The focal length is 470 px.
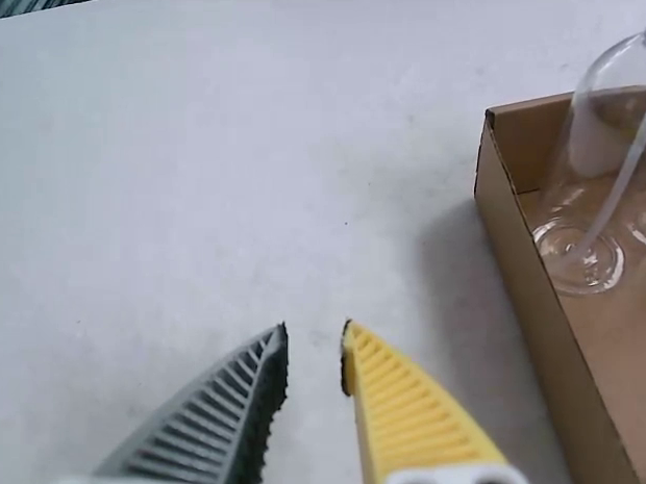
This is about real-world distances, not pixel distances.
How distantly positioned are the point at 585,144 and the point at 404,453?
117 mm

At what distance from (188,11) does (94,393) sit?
0.301 metres

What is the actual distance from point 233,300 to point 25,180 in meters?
0.172

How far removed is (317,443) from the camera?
0.189 meters

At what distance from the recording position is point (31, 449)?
7.94 inches

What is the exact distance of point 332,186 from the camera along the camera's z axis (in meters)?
0.255

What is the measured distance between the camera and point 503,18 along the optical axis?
1.008 feet

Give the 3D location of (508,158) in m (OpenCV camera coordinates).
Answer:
(0.082, -0.037, 0.209)

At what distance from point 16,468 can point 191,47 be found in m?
0.285

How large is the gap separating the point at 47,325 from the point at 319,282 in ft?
0.451

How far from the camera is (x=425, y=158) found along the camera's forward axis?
255 millimetres

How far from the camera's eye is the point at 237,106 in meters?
0.303

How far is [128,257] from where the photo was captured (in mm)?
250

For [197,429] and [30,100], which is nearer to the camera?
[197,429]

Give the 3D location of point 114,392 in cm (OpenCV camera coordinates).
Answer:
(-9.3, 6.8, 21.0)

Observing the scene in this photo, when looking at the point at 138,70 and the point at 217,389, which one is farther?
the point at 138,70

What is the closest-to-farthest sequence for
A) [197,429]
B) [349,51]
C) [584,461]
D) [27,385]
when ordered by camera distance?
[197,429]
[584,461]
[27,385]
[349,51]

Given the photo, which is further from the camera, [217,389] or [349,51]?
[349,51]

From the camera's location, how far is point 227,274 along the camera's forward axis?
0.236 metres

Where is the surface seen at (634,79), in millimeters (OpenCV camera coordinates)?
(86, -45, 130)

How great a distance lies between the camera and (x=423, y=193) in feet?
0.796

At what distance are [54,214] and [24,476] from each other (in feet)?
0.468

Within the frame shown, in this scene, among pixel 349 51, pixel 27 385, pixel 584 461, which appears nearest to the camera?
pixel 584 461
